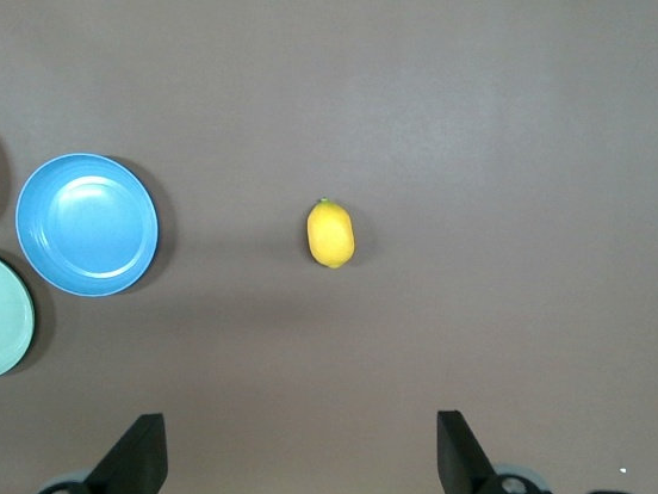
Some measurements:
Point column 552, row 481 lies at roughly 68.3 centimeters from the camera.
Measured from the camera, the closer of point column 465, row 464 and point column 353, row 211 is point column 465, row 464.
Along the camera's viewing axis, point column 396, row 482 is 69.3 centimeters out.
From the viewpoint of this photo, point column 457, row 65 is 60.3 centimeters away.
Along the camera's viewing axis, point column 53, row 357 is 68.5 centimeters out.
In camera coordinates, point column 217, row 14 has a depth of 60.6 centimeters.
